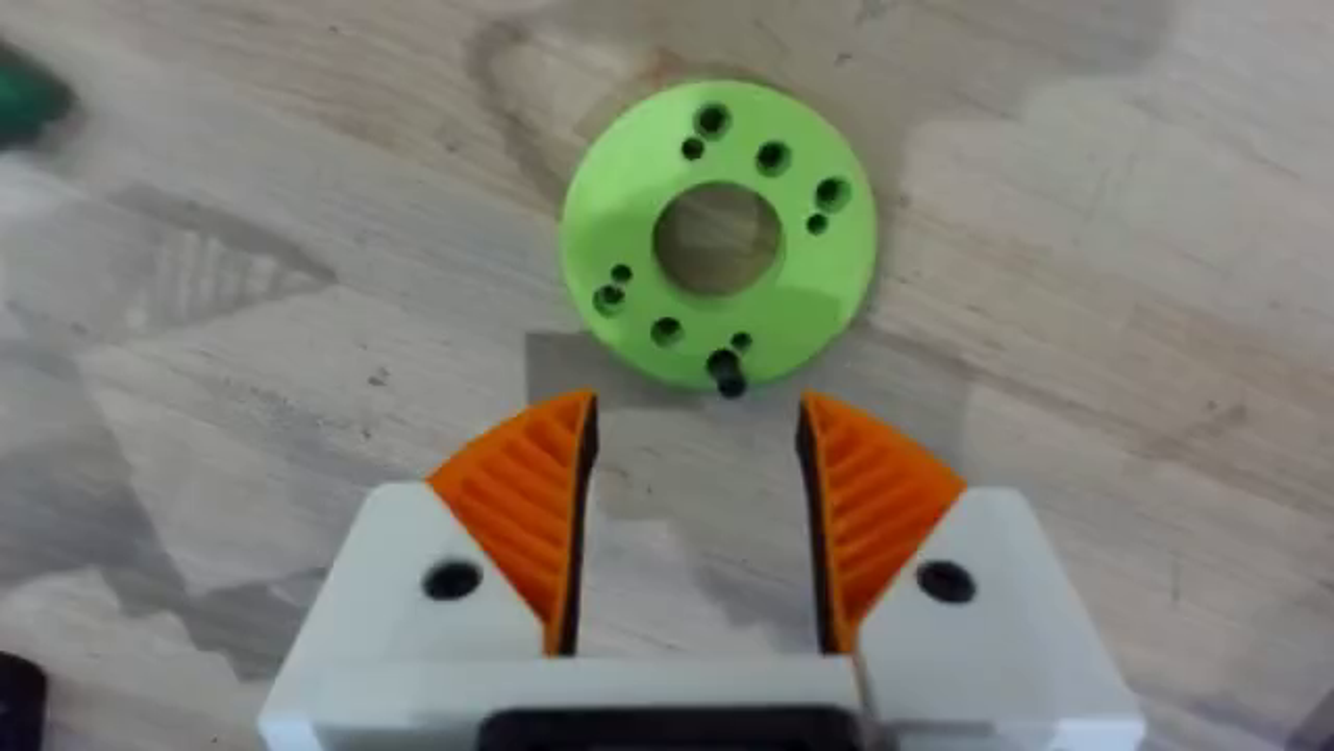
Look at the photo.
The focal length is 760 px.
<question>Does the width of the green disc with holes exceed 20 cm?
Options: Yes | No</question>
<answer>No</answer>
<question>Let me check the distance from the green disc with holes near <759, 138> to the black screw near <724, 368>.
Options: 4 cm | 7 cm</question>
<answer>7 cm</answer>
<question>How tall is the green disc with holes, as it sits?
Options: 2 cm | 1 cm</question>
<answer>2 cm</answer>
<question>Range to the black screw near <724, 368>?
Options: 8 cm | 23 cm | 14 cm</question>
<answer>23 cm</answer>
